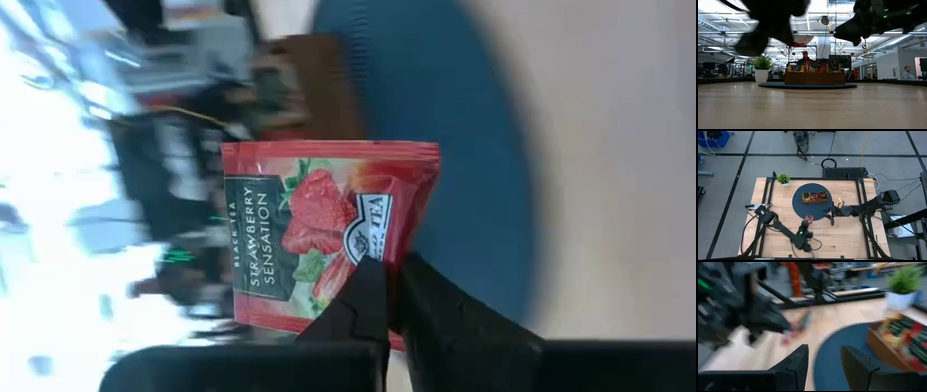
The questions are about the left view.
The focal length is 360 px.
Not the pixel distance, the real one: how far is the surface at (71,152) from the red tea sachet at (326,236) (cm)?
293.6
Not the pixel distance, the real one: how far is the surface at (641,50) from the surface at (77,152) (cm)?
297.6
Not the pixel distance, the real one: how far is the surface at (482,105) from the surface at (48,166) (cm)?
298.6
Not the pixel distance, the real one: how far is the surface at (599,101) from the surface at (647,318) (cm)?
9.2
Between the surface at (599,101) and the red tea sachet at (326,236), what's closest to the camera?
red tea sachet at (326,236)
Given 600 centimeters, is the surface at (77,152) nearer the camera than that?
Yes.
